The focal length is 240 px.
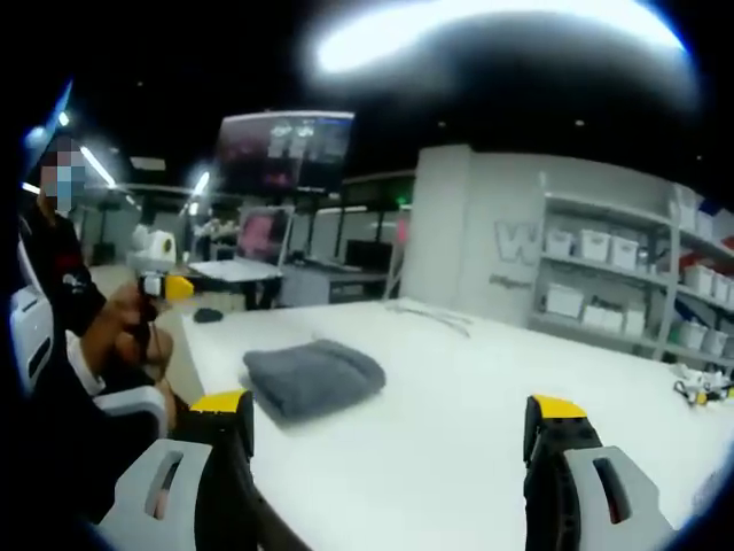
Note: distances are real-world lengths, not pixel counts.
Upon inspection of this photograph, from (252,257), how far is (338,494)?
0.911 meters

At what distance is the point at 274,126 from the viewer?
0.738 m

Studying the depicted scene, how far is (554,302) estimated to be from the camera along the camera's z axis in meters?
1.945

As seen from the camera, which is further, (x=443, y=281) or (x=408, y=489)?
(x=443, y=281)

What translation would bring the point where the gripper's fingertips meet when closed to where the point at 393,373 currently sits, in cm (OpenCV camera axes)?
(1.4, 13.3, 37.5)

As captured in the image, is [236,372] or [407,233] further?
[407,233]

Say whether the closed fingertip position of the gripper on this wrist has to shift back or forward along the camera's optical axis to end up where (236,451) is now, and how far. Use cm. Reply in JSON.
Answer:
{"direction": "back", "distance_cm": 7.1}

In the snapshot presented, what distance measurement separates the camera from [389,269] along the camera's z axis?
3234 millimetres

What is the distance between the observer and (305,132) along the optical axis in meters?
0.755

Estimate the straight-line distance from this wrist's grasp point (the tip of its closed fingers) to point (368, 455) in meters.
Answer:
0.206

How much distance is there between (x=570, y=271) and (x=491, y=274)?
0.976 metres

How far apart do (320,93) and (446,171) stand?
1850 mm

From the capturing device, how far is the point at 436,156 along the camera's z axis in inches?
112.11

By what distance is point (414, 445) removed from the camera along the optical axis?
28.2 centimetres

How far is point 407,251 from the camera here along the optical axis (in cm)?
312.8

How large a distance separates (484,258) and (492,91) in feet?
6.333

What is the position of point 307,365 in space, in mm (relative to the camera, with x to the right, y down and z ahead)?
(-125, 134, 383)

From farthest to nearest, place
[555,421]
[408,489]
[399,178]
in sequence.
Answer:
[399,178]
[408,489]
[555,421]

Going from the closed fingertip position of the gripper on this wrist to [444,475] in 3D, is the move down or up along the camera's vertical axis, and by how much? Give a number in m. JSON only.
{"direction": "down", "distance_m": 0.177}

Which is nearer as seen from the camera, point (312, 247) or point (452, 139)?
point (452, 139)

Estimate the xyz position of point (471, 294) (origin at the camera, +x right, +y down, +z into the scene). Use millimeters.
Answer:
(1098, 102, 2845)

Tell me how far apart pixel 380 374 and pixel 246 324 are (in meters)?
0.459

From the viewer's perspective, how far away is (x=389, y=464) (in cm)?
24.2

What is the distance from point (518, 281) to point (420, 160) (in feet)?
6.679

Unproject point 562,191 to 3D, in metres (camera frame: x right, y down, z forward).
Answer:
(2.084, -1.098, 2.089)

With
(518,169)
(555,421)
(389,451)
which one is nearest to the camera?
(555,421)

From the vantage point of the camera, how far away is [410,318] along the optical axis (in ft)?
3.355
